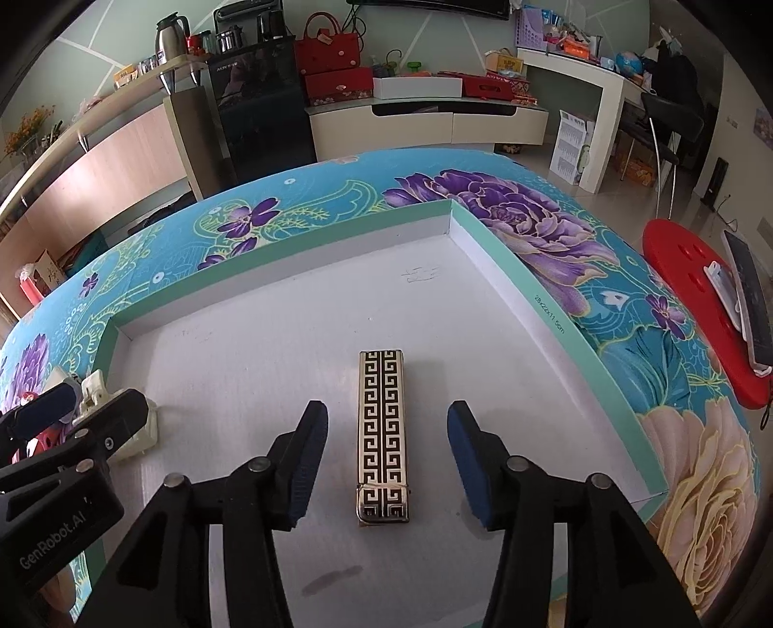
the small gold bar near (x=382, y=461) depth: 11.1 centimetres
